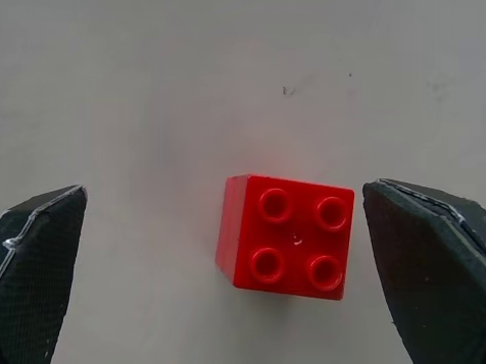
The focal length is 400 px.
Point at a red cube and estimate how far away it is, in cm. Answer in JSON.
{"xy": [285, 235], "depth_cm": 10.8}
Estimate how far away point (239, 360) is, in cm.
12.9
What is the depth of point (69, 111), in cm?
13.2
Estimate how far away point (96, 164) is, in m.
0.131
